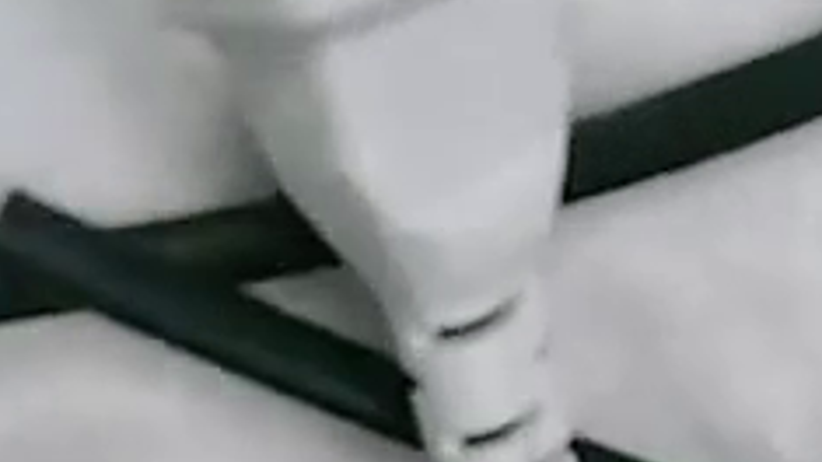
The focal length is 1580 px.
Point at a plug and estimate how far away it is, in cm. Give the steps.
Position in the image: (383, 29)
Opposite edges: (235, 81), (563, 70)
Apparent span = √((563 - 235)² + (81 - 70)²) = 328 px
True span ≈ 1.9 cm
Depth = focal length · true span / apparent span = 1580 · 1.9 / 328 = 9.2 cm
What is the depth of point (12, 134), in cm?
10.8
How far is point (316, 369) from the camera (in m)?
0.106
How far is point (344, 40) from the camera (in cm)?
8.8
